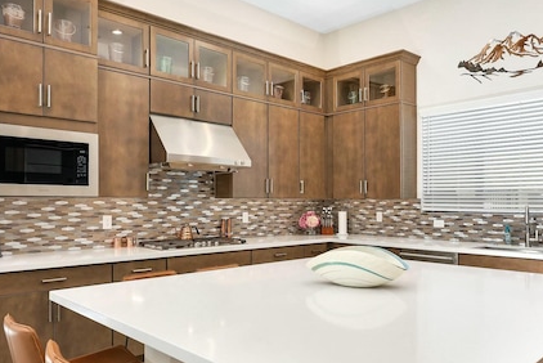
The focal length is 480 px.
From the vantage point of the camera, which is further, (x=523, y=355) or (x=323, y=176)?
(x=323, y=176)

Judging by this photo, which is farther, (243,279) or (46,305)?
(46,305)

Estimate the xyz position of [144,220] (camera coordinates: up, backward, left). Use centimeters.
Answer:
(-35, -423, 110)

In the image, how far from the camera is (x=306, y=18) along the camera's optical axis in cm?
547

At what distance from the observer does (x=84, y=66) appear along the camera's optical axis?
3523mm

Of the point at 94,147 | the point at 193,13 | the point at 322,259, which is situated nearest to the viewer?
the point at 322,259

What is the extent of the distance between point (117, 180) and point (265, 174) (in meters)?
1.54

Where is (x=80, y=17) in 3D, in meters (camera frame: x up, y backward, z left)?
(1.17, -3.58, 1.37)

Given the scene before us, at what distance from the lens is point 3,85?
319 centimetres

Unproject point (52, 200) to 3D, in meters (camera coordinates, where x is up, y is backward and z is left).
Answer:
(-0.15, -3.74, 1.67)

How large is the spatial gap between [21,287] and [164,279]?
129cm

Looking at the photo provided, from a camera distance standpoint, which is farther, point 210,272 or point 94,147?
point 94,147

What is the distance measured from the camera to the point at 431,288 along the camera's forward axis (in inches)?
78.3

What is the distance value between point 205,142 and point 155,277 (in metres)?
1.84

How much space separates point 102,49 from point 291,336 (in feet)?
10.6

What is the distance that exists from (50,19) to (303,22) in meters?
2.97

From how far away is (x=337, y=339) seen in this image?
4.11 feet

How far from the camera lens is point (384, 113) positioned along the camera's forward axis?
489cm

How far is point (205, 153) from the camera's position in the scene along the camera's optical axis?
4.10 meters

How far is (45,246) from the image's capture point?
367 cm

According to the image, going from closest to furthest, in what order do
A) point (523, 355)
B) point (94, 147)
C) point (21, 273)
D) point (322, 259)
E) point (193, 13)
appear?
point (523, 355) → point (322, 259) → point (21, 273) → point (94, 147) → point (193, 13)

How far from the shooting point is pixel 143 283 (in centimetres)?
217

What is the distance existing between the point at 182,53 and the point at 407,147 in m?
2.36
